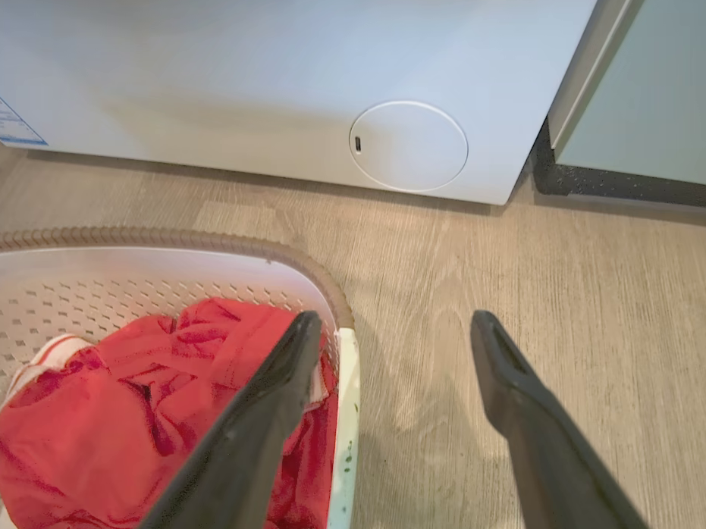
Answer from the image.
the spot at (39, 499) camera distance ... 27.1 centimetres
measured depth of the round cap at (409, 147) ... 34.4 centimetres
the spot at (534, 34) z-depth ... 23.0 centimetres
